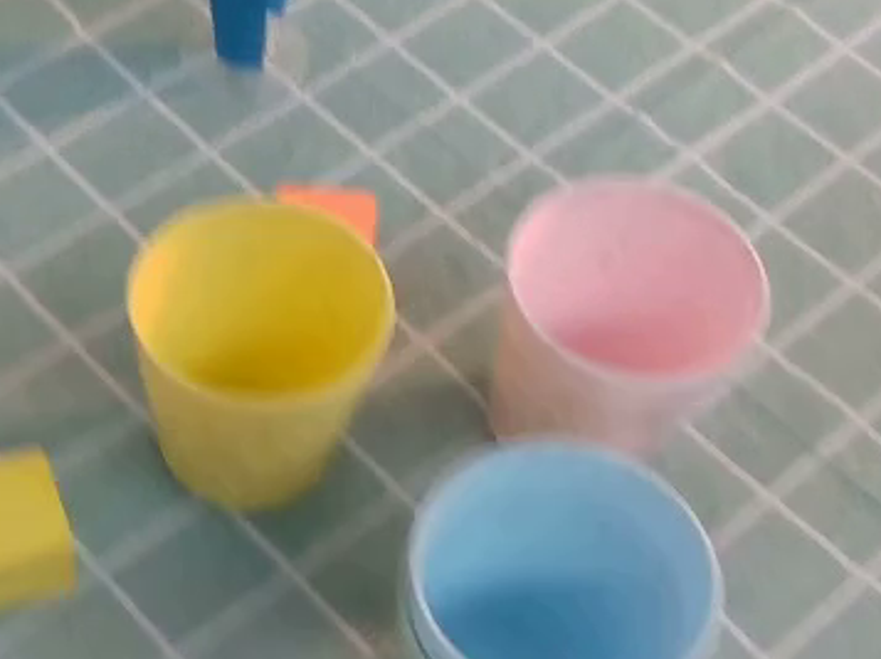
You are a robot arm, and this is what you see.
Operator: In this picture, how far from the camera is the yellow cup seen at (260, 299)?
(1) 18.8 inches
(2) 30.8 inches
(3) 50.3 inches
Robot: 1
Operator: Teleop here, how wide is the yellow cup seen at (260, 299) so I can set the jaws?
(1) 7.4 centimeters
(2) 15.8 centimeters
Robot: 1
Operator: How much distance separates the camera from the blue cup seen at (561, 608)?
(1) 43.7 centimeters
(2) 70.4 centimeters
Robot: 1
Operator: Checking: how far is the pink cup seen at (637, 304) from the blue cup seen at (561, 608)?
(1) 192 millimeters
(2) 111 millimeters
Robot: 2
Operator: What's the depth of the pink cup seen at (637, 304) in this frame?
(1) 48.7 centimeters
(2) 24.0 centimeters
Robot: 1
